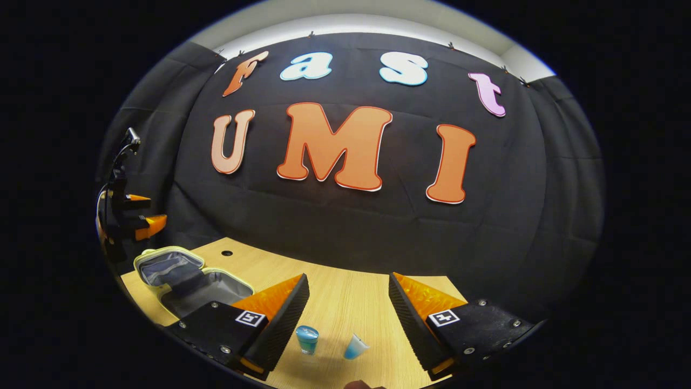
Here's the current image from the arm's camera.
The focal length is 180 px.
From the lens, the spot at (311, 173) is about 47.9 cm away.
The spot at (252, 231) has a depth from the camera of 56.5 cm.
Measured from the camera, the spot at (267, 169) sits behind the spot at (362, 321) by 20.7 cm.
